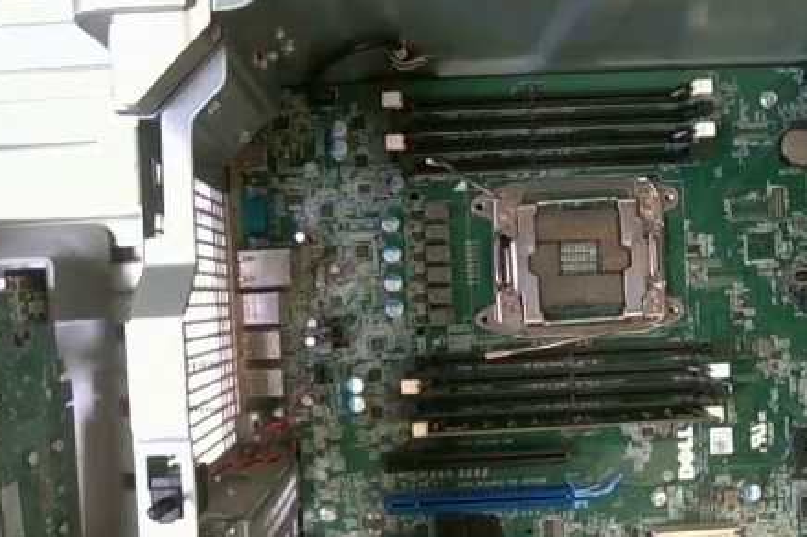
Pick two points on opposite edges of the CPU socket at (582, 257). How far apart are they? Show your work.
True span ~ 8.1 cm
Opposite edges: (496, 262), (663, 254)
Apparent span = sqrt((663 - 496)**2 + (262 - 254)**2) = 167 px
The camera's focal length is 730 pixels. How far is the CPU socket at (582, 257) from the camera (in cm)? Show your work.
Depth = focal length * true span / apparent span = 730 * 8.1 / 167 = 35.4 cm
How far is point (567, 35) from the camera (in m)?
0.31
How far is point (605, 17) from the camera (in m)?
0.29
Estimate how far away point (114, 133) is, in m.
0.22
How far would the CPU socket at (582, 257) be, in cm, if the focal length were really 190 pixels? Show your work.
Depth = focal length * true span / apparent span = 190 * 8.1 / 167 = 9.2 cm
